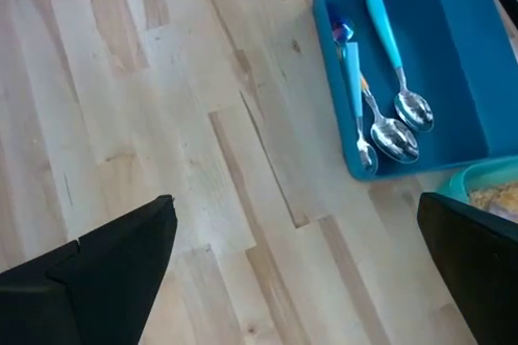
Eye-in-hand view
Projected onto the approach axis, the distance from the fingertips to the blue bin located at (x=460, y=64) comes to 33 cm.
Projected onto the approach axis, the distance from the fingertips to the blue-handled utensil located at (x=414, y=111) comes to 27 cm.
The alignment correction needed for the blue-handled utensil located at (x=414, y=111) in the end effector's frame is 14 cm right and 3 cm down.
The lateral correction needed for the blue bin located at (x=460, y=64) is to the right.
